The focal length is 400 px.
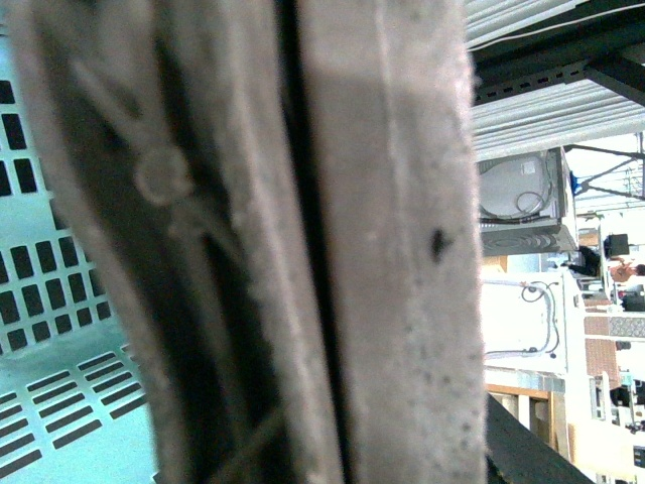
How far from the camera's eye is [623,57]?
0.569m

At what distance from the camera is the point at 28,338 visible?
0.265 metres

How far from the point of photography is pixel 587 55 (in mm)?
580

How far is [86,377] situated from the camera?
0.263m

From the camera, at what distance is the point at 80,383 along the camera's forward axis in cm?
25.7

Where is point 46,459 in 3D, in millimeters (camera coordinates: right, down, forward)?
(-142, 110, 206)

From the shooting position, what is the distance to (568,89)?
2.200ft

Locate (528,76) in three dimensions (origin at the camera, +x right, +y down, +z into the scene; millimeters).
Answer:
(323, -266, 623)

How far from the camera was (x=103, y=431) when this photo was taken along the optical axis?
22.6 cm

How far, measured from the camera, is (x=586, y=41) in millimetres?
575

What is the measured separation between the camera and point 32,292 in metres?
0.263

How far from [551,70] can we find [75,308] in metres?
0.691

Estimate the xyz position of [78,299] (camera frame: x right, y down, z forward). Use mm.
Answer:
(-175, 39, 286)
